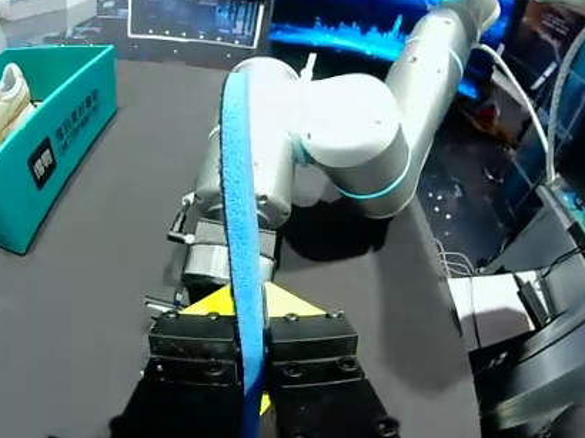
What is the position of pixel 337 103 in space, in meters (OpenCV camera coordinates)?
(0.044, -0.107, 0.267)

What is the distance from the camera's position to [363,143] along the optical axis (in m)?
0.256

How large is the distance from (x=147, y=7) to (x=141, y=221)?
4634 millimetres

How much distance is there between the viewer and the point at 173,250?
0.363 metres

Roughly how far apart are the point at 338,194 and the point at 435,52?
0.275 metres

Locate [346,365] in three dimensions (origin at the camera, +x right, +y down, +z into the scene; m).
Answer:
(0.016, 0.043, 0.080)

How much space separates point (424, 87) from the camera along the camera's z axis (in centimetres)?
31.7

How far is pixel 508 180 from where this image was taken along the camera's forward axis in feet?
6.765

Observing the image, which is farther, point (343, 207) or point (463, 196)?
point (463, 196)

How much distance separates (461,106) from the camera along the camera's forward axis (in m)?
2.825

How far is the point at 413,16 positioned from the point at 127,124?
6.689 feet

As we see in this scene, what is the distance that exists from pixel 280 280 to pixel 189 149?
0.280 meters

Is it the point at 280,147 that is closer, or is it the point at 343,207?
the point at 280,147

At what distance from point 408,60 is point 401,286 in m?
0.307

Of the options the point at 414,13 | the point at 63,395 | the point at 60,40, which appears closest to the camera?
the point at 63,395

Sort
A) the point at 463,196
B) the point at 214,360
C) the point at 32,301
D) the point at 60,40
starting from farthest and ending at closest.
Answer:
the point at 60,40 > the point at 463,196 > the point at 32,301 > the point at 214,360

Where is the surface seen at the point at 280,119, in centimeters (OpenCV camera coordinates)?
(-1.1, -9.9, 28.8)

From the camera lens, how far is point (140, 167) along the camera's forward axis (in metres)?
0.434

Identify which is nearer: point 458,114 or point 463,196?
point 463,196

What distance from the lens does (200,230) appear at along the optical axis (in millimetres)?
214

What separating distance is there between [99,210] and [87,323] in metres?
0.168

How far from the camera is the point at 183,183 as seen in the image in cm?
43.9

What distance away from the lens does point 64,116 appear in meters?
0.322
